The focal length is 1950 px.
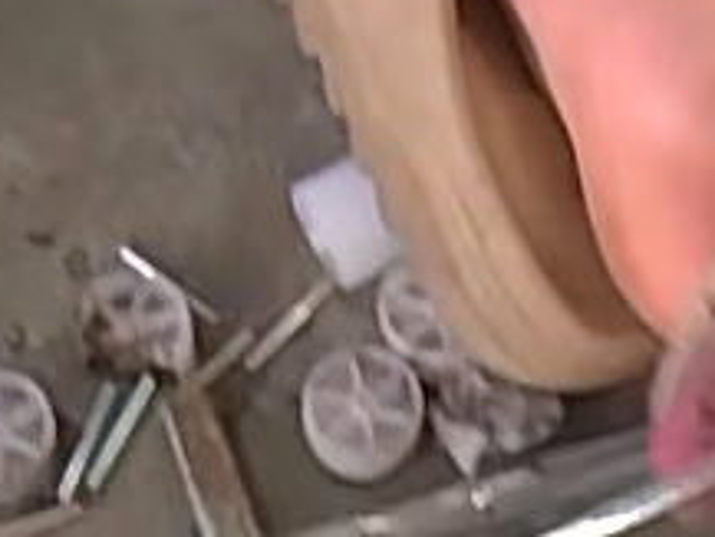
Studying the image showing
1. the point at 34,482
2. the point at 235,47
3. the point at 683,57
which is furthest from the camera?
the point at 235,47

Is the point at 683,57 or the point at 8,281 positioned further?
the point at 8,281

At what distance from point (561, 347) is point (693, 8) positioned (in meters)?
0.103

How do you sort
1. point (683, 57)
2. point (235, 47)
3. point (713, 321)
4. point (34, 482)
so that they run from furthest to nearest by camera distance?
point (235, 47), point (34, 482), point (683, 57), point (713, 321)

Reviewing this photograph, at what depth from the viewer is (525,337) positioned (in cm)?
54.3

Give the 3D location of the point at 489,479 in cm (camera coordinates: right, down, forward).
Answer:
(3.8, 6.1, 56.3)

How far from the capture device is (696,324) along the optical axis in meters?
0.430

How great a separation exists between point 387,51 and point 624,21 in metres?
0.072

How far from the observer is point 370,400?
56.7cm

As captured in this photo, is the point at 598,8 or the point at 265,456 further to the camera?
the point at 265,456

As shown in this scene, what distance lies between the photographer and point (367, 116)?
0.559 m

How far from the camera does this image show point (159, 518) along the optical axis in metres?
0.576

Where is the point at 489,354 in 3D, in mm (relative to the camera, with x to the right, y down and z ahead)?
(37, 24, 550)

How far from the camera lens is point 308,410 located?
56.6cm

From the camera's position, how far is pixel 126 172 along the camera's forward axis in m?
0.616

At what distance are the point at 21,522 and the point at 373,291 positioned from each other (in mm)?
124

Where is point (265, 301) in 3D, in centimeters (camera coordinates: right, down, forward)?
(-2.8, 1.0, 59.8)

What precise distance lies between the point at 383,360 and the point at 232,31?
0.132 meters

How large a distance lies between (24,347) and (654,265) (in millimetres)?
203

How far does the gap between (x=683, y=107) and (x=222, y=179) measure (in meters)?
0.168

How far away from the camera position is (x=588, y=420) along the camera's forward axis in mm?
572

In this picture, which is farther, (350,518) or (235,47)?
(235,47)

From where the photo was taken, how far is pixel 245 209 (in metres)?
0.608
